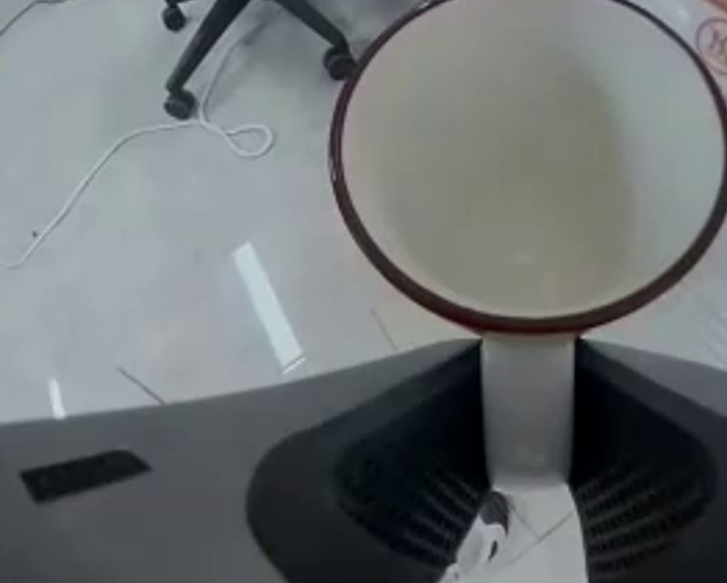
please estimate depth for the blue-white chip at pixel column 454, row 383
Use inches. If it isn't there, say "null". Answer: null
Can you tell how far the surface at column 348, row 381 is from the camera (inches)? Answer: That's 3.8 inches.
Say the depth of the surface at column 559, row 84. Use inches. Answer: 3.3 inches, roughly.
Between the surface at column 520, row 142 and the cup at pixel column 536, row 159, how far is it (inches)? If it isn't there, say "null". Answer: About 0.2 inches.
